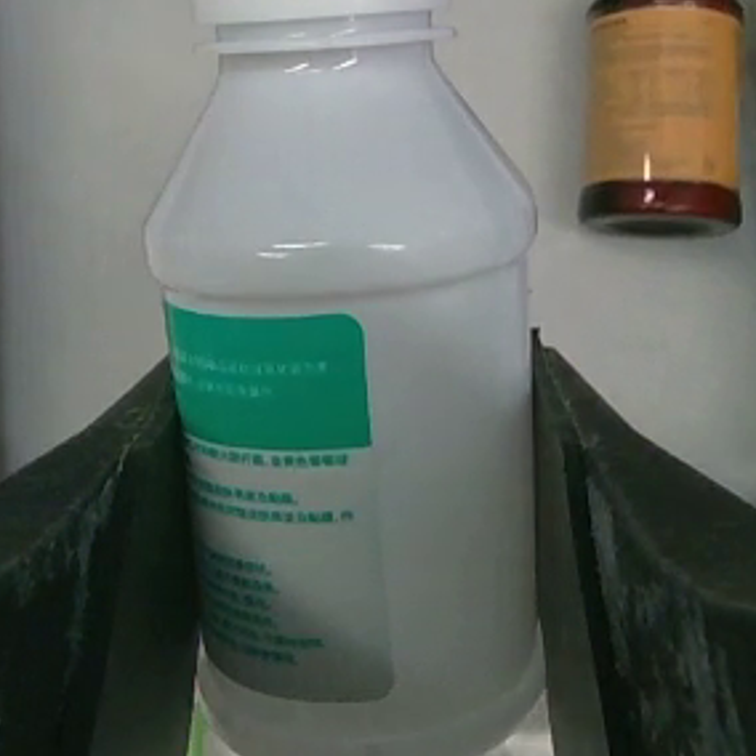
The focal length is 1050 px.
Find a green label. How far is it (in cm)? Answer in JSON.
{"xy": [259, 381], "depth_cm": 10.4}
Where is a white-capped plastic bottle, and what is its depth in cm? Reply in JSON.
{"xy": [342, 224], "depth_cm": 10.1}
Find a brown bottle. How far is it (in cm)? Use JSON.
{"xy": [666, 22], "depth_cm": 28.3}
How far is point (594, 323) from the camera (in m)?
0.312
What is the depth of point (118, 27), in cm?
32.3
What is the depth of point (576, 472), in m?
0.097
